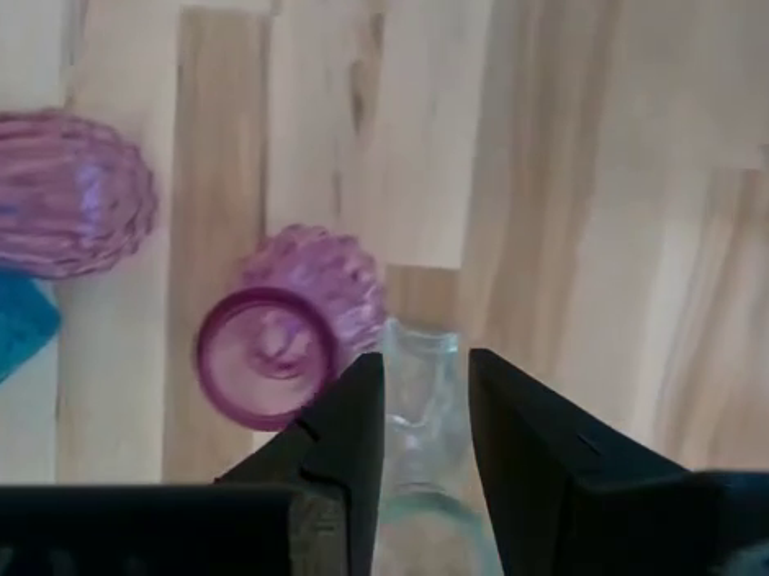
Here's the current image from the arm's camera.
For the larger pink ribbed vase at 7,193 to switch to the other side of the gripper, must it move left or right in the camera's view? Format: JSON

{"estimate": "right"}

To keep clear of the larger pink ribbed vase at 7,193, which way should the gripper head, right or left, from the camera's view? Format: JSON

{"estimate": "right"}

